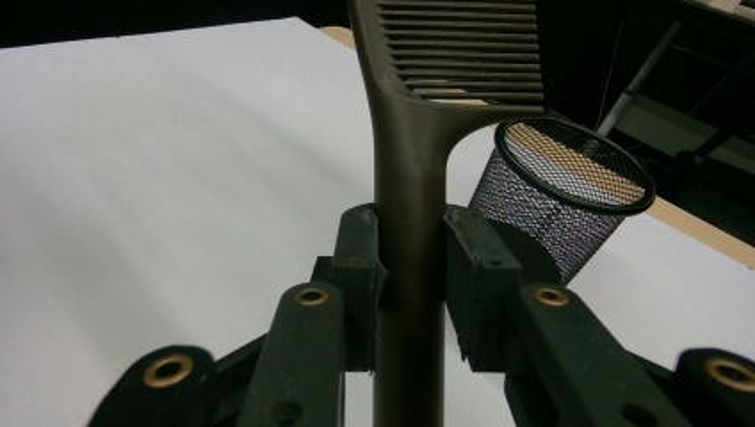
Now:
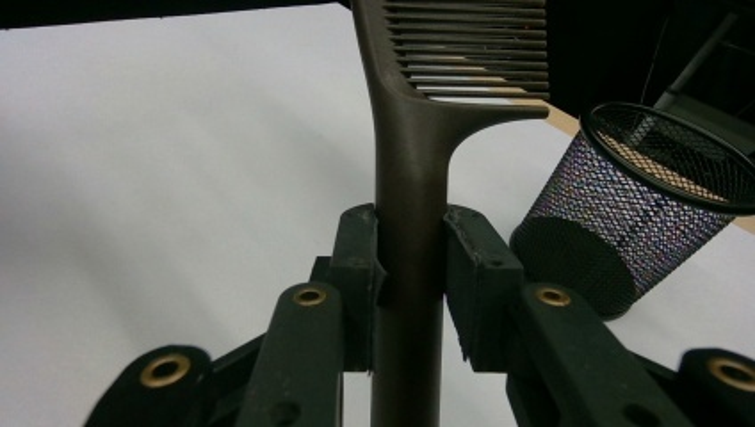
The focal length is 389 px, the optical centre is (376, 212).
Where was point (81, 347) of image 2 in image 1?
[37, 358]
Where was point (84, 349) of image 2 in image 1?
[40, 359]
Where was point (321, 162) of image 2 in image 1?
[274, 175]
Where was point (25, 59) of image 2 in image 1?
out of view
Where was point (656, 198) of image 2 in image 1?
[553, 202]
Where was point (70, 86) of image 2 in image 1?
[26, 107]
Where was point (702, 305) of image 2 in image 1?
[621, 294]
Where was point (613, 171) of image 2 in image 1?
[520, 180]
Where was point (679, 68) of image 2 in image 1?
[635, 70]
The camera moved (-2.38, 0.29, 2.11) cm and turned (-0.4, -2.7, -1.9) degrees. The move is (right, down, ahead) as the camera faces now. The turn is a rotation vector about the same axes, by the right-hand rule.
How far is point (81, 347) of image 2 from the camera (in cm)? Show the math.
Match in image 1: (37, 358)
Lens distortion: small
Corrected for the turn = (37, 358) rotated by (0.4, 2.7, 1.9) degrees = (64, 339)
Shift in x = 64 − 81 = -17 px
Pixels from centre = 64 − 376 = -312 px
Depth = (focal length × move right − pixels from centre × move ahead) ÷ shift = (389 × (-2.38) − (-312) × 2.11) ÷ (-17) = (-925.82 − (-658.32)) ÷ (-17) = -267.5 ÷ (-17) = 15.7 cm
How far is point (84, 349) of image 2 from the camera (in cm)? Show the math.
Match in image 1: (40, 359)
Lens distortion: small
Corrected for the turn = (40, 359) rotated by (0.4, 2.7, 1.9) degrees = (67, 340)
Shift in x = 67 − 84 = -17 px
Pixels from centre = 67 − 376 = -309 px
Depth = (focal length × move right − pixels from centre × move ahead) ÷ shift = (389 × (-2.38) − (-309) × 2.11) ÷ (-17) = (-925.82 − (-651.99)) ÷ (-17) = -273.83 ÷ (-17) = 16.1 cm
